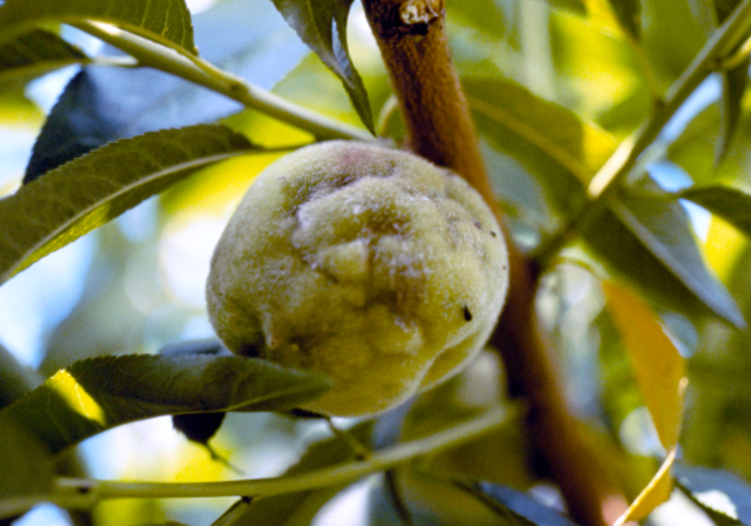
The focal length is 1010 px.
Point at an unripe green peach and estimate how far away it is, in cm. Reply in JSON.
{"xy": [361, 274], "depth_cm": 15.1}
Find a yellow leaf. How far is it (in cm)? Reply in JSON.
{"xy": [651, 359], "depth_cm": 19.4}
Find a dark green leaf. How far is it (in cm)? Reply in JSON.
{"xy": [541, 125], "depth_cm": 21.4}
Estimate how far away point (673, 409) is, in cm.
18.3
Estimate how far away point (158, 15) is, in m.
0.163
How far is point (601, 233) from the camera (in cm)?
22.5
